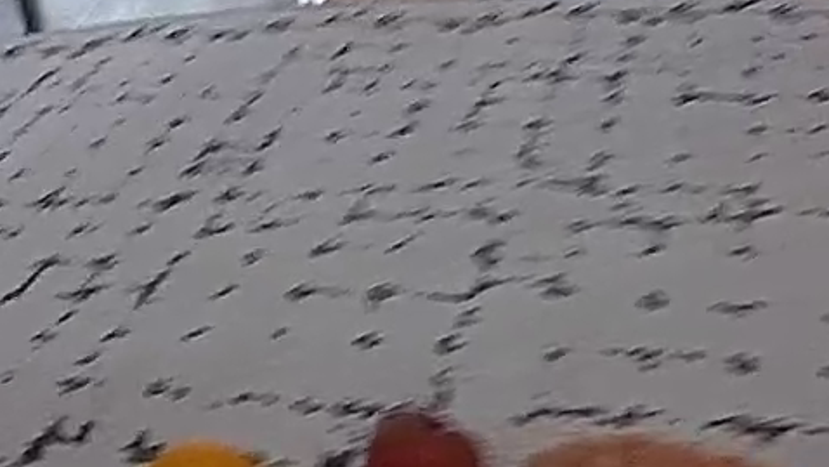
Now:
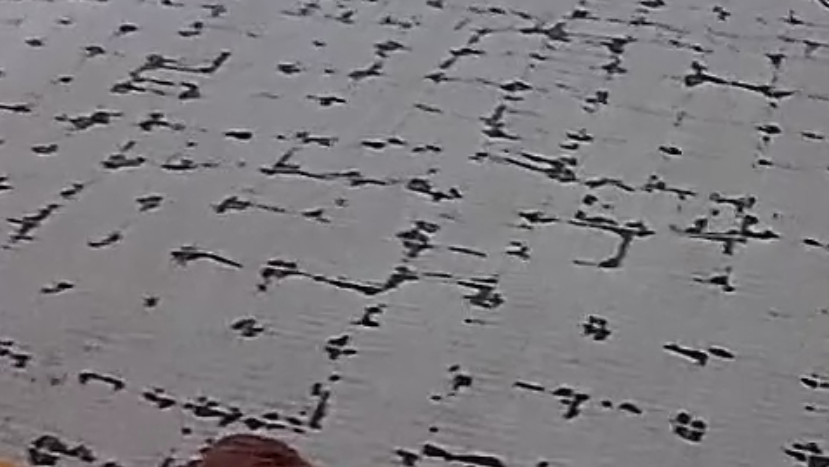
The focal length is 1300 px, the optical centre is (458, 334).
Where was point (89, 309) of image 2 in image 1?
[226, 347]
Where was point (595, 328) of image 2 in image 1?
[652, 301]
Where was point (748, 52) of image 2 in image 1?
[725, 69]
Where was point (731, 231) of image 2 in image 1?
[743, 213]
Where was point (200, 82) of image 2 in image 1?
[260, 157]
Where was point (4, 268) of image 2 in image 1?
[139, 326]
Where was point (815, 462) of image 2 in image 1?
out of view
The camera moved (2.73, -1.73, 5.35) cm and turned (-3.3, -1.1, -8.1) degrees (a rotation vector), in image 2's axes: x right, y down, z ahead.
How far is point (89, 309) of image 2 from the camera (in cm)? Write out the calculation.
Same point in image 1: (226, 347)
Lens distortion: too large to triangulate
Estimated depth ≈ 26.2 cm
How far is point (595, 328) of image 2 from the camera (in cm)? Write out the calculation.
Same point in image 1: (652, 301)
Lens distortion: small
With the camera's turn undone = (652, 301) rotated by (3.3, 1.1, 8.1) degrees = (686, 256)
Disparity in x = 686 − 595 = 91 px
Pixels from centre = 686 − 458 = 228 px
Depth = (focal length × move right − pixels from centre × move ahead) / disparity = (1300 × 2.73 − 228 × 5.35) / 91 = (3549 − 1219.8) / 91 = 2329.2 / 91 = 25.6 cm
